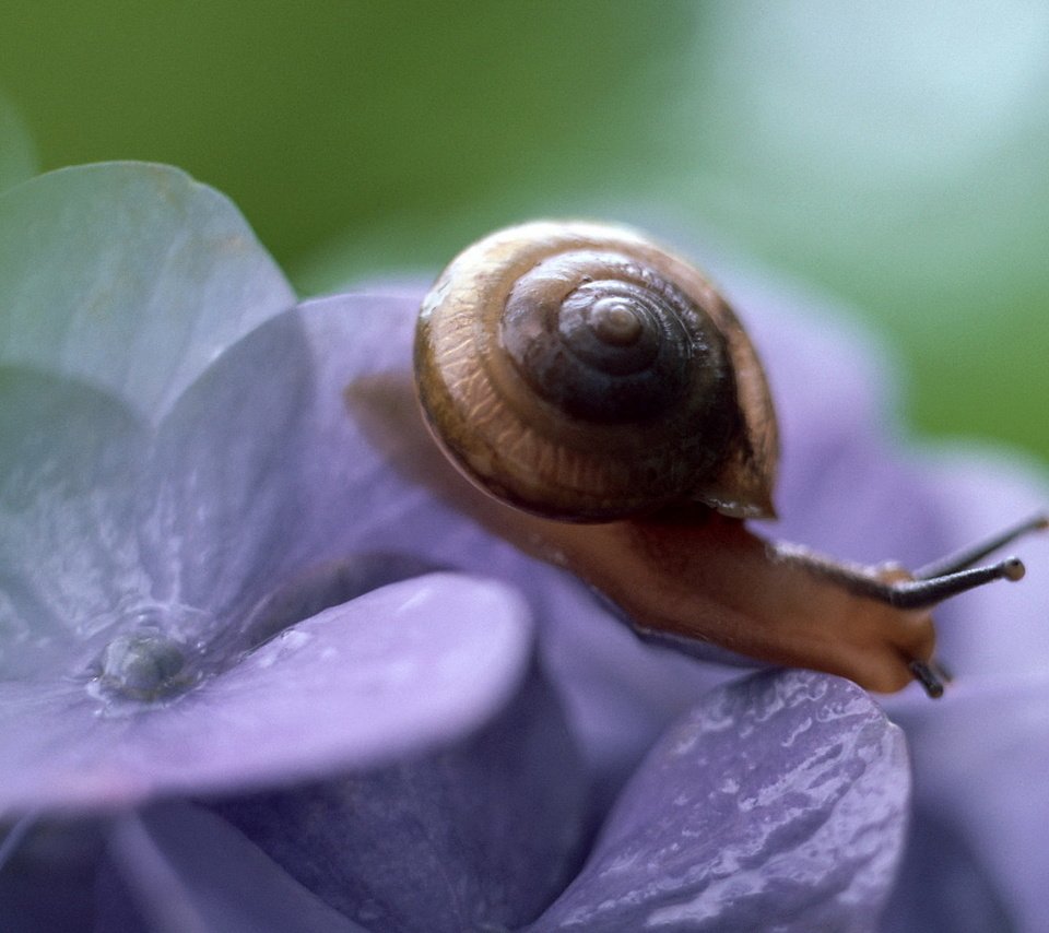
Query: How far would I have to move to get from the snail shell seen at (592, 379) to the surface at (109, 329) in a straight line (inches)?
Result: 0.7 inches
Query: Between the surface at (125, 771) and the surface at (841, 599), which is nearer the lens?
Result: the surface at (125, 771)
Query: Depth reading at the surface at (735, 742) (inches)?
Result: 3.2 inches
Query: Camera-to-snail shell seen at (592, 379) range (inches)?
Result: 3.3 inches
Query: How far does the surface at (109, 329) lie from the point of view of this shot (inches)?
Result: 3.2 inches
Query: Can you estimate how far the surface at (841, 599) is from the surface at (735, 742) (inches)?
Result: 0.5 inches
